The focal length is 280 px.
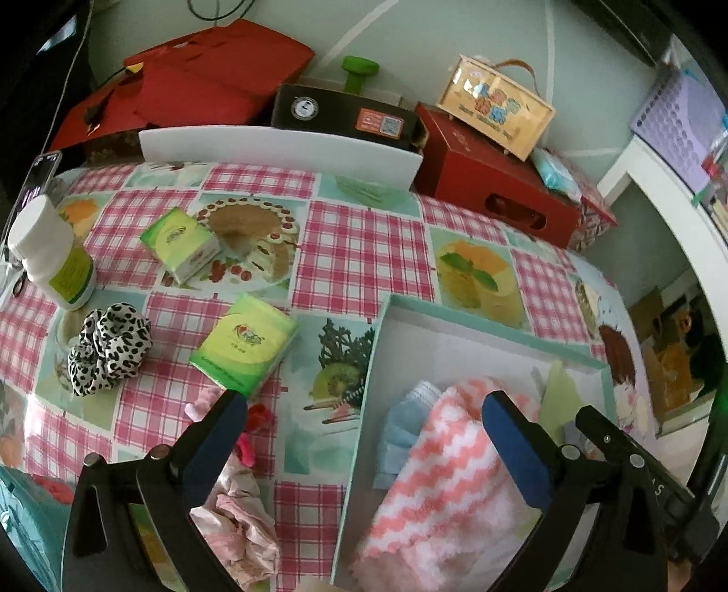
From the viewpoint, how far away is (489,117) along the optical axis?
37.8 centimetres

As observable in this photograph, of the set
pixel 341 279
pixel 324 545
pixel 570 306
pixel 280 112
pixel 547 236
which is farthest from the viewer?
pixel 547 236

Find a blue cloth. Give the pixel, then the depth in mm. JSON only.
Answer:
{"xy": [401, 432], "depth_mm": 158}

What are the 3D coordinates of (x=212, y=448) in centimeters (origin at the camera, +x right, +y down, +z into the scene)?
(-4.8, 4.3, 7.2)

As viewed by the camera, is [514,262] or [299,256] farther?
[514,262]

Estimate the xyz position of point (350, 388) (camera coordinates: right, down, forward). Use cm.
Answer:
(-0.9, 5.2, 18.8)

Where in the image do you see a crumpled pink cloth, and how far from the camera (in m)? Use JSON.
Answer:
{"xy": [237, 514], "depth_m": 0.106}

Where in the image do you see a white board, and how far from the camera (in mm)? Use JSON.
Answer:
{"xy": [277, 150], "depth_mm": 295}

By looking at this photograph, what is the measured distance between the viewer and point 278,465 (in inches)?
5.92

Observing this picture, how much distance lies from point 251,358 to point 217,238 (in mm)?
110

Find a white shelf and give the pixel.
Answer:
(673, 218)

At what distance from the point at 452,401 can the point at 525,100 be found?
50.0 cm

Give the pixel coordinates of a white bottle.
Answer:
(49, 254)

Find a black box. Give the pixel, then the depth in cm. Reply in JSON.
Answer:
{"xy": [345, 114], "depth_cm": 27.2}

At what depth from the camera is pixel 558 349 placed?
0.226m

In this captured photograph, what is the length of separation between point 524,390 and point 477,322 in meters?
0.085

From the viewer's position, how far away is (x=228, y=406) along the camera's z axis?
0.282ft

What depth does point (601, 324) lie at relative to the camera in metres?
0.308

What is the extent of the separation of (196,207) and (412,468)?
11.17 inches

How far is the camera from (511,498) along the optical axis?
0.125m

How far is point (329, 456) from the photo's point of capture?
161 millimetres

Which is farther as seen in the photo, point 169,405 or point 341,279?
point 341,279

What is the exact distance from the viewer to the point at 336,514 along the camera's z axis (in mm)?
142
